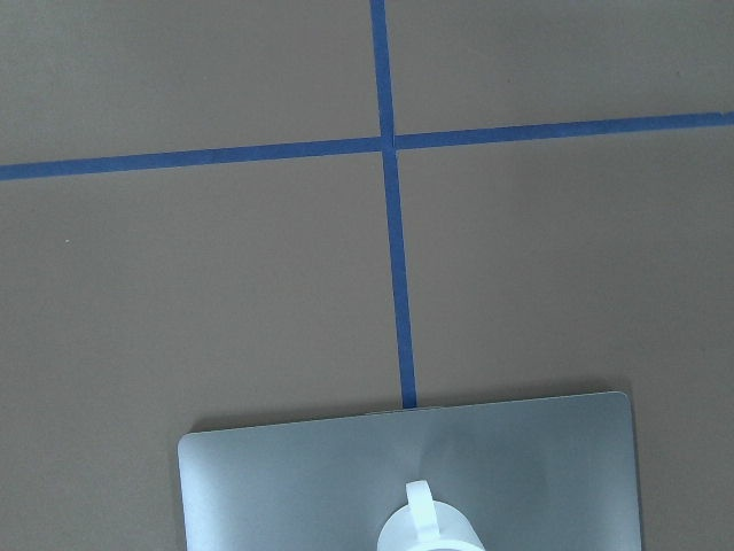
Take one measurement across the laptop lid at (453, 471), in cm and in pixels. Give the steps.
True size ≈ 30.8 cm
Opposite edges: (179, 471), (637, 471)
Apparent size = 637 − 179 = 458 px
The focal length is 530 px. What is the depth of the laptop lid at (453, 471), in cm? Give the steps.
Depth = focal length × true size / apparent size = 530 × 30.8 / 458 = 35.6 cm
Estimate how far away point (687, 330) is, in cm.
37.2
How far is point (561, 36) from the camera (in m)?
0.367
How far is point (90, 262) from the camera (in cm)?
36.0
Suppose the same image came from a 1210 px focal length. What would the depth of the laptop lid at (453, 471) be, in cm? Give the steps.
Depth = focal length × true size / apparent size = 1210 × 30.8 / 458 = 81.4 cm
